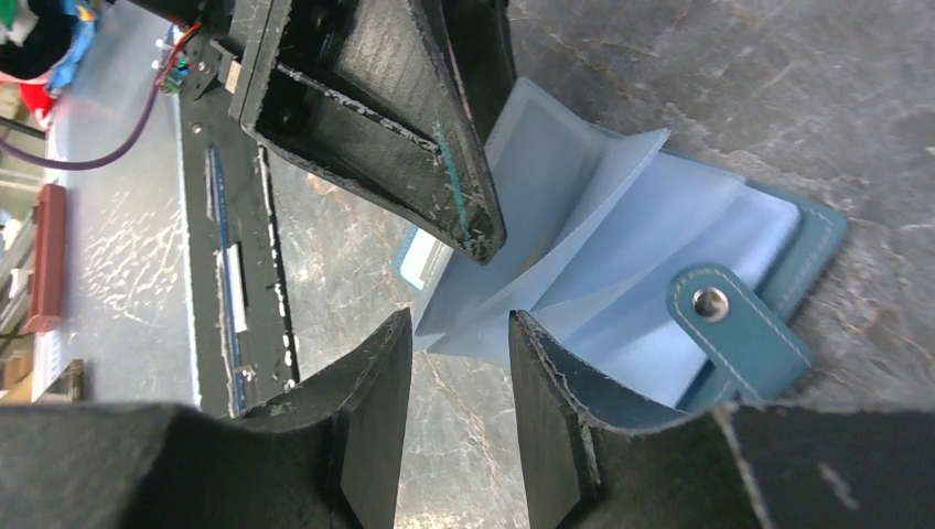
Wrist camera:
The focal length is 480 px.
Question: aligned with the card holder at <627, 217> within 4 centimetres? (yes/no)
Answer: no

